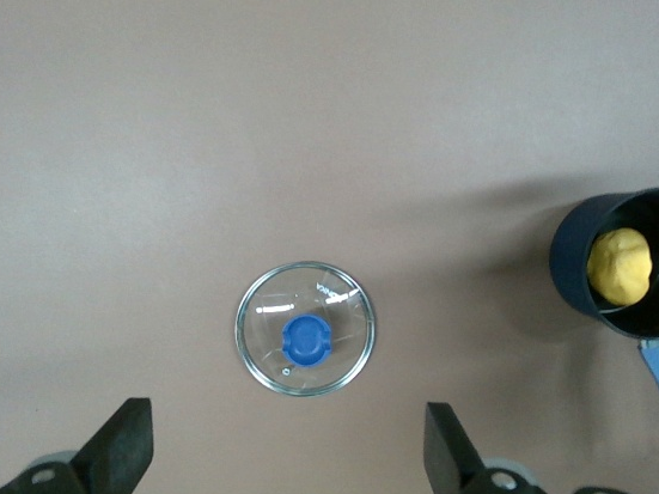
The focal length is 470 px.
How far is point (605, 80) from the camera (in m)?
0.56
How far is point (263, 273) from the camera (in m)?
0.57
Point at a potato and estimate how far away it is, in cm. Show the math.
Position in the image: (621, 264)
Edges: (612, 231), (627, 306)
Size in the image = √((627 - 612)² + (306 - 231)²) = 76 px
Actual size ≈ 9.2 cm
Distance = focal length × actual size / size in the image = 470 × 9.2 / 76 = 56.9 cm
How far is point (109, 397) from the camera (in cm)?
58.1
